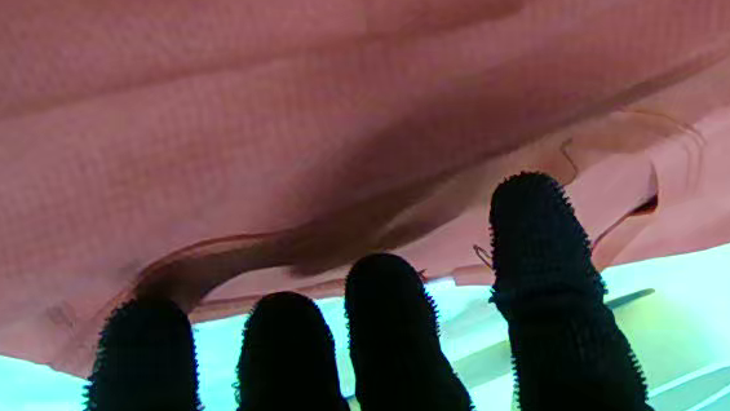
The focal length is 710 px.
camera to the point at (115,63) distance pls
A: 8.8cm
B: 5.2cm
Answer: A: 8.8cm
camera to the point at (430,397) distance pls
A: 23.6cm
B: 11.5cm
Answer: B: 11.5cm
camera to the point at (421,348) distance pls
A: 2.6cm
B: 1.2cm
C: 12.3cm
D: 5.7cm
Answer: C: 12.3cm
